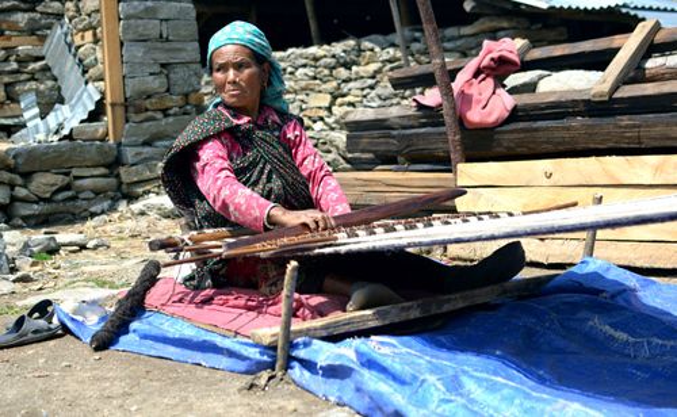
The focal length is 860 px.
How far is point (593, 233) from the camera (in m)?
4.754
